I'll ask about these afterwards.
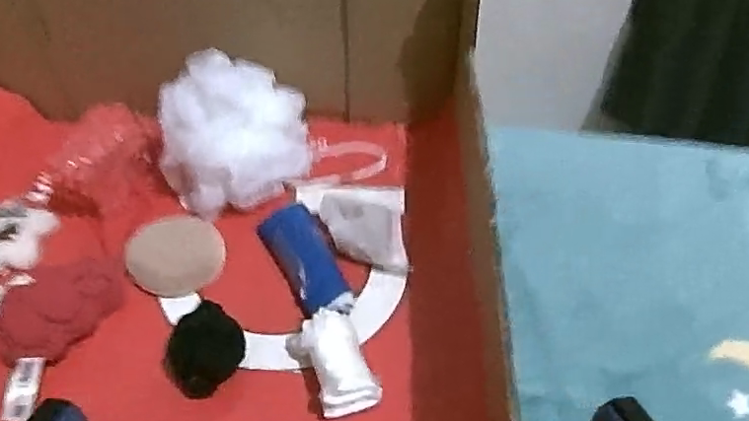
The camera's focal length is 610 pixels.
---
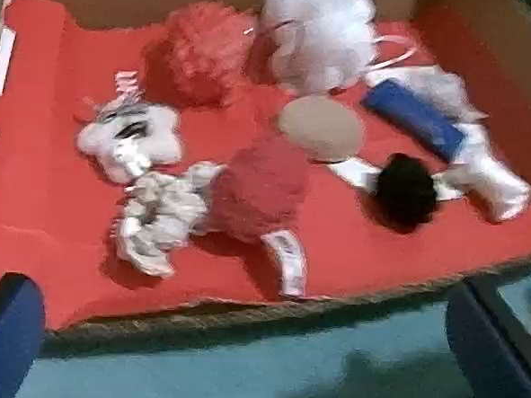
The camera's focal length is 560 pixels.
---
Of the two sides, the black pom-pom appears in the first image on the left.
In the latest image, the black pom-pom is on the right.
